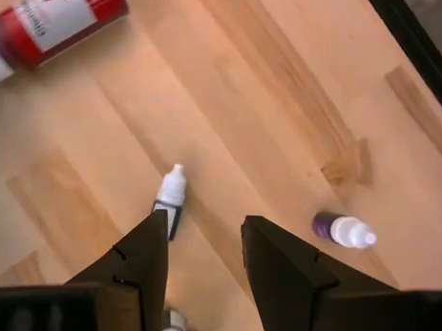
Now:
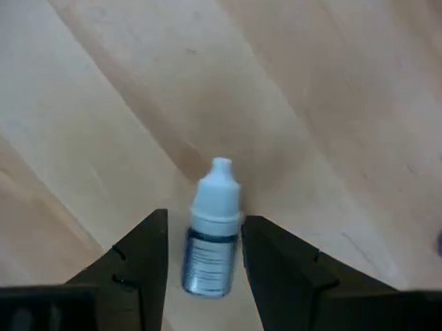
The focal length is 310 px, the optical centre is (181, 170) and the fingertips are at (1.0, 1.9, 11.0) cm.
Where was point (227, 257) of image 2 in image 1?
[174, 216]
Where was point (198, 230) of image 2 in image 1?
[160, 199]
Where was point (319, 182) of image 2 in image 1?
[238, 183]
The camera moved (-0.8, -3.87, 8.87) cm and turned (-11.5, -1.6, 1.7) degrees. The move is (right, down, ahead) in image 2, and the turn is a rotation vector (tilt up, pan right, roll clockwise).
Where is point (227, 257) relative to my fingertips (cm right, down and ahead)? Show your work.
Match in image 1: (174, 216)
Lens distortion: small
With the camera's turn undone = (174, 216) rotated by (11.5, 1.6, -1.7) degrees = (183, 153)
Parallax in y = 153 − 257 = -104 px
Pixels from centre = 153 − 170 = -17 px
Depth = (focal length × move down − pixels from centre × move ahead) / parallax = (310 × (-3.87) − (-17) × 8.87) / (-104) = (-1199.7 − (-150.79)) / (-104) = -1048.91 / (-104) = 10.1 cm
Right of the camera = (x − centre x) × depth / focal length = (227 − 181) × 10.1 / 310 = 1.5 cm
Down from the camera = (y − centre y) × depth / focal length = (257 − 170) × 10.1 / 310 = 2.8 cm
Offset = (right, down, depth) − fingertips = (1.5, 2.8, 10.1) − (1.0, 1.9, 11.0) = (0.5, 0.9, -0.9) cm
Between the fingers? yes
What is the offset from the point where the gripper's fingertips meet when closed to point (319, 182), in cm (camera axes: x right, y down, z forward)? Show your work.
Match in image 1: (238, 183)
Lens distortion: small
With the camera's turn undone = (238, 183) rotated by (11.5, 1.6, -1.7) degrees = (247, 118)
Parallax in x = 247 − 319 = -72 px
Pixels from centre = 247 − 181 = 66 px
Depth = (focal length × move right − pixels from centre × move ahead) / parallax = (310 × (-0.8) − 66 × 8.87) / (-72) = (-248 − 585.42) / (-72) = -833.42 / (-72) = 11.6 cm
Right of the camera = (x − centre x) × depth / focal length = (319 − 181) × 11.6 / 310 = 5.2 cm
Down from the camera = (y − centre y) × depth / focal length = (182 − 170) × 11.6 / 310 = 0.4 cm
Offset = (right, down, depth) − fingertips = (5.2, 0.4, 11.6) − (1.0, 1.9, 11.0) = (4.2, -1.5, 0.6) cm
Between the fingers? maybe
